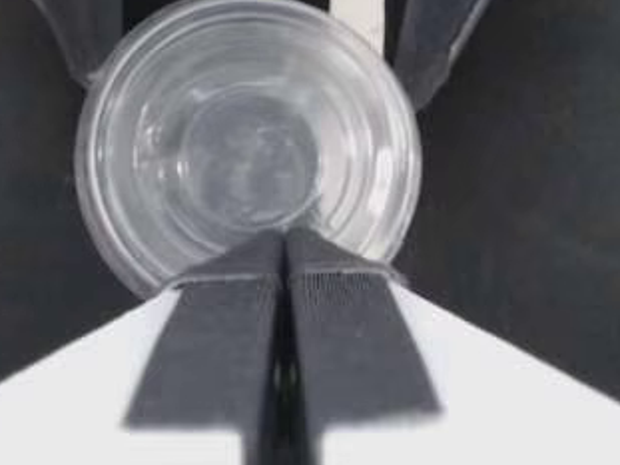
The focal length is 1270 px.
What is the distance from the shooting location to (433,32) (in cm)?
16.4

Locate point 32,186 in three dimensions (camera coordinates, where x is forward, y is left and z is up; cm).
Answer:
(19.7, 4.3, 0.7)

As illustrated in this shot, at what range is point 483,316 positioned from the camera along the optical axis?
0.19 metres

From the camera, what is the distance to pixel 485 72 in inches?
8.03

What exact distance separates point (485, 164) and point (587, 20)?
0.03 metres

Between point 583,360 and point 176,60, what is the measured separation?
0.08 meters

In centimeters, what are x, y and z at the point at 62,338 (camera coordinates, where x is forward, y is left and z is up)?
(19.1, 3.7, -1.6)

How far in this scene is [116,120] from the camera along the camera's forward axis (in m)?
0.16

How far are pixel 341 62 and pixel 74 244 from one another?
0.187ft

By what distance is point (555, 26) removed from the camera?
0.677ft

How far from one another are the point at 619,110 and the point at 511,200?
2.3 cm

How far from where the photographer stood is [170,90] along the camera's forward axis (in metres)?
0.16

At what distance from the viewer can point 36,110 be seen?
0.660 ft

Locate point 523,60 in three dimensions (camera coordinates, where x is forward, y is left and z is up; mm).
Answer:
(205, -34, 28)

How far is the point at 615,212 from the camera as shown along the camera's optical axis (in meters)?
0.20

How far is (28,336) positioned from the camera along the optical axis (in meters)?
0.19
